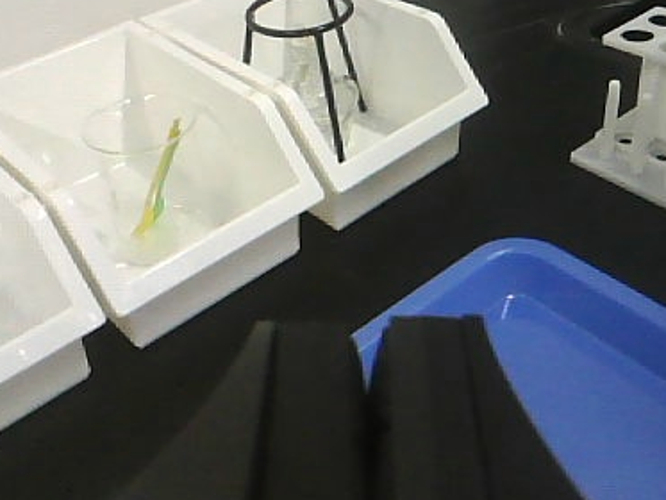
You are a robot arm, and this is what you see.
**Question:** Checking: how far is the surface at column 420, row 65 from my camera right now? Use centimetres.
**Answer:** 67 centimetres

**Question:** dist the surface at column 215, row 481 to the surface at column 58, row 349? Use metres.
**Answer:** 0.44 metres

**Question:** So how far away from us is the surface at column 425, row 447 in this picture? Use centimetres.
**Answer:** 9 centimetres

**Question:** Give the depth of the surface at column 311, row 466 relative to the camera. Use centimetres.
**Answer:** 9 centimetres

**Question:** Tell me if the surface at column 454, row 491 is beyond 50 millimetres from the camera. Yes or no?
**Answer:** yes

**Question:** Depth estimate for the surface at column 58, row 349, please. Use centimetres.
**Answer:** 50 centimetres

